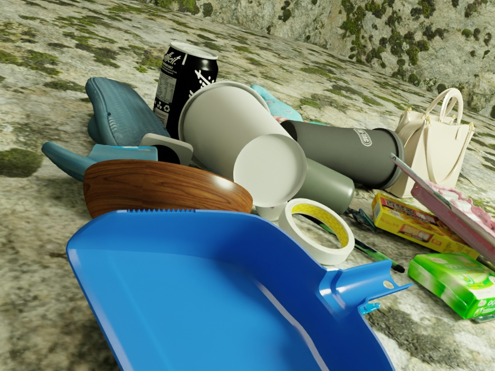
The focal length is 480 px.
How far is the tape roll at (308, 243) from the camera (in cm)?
57.0
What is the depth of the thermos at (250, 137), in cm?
60.2
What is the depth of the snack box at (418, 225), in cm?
69.3
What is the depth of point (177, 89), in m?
0.689
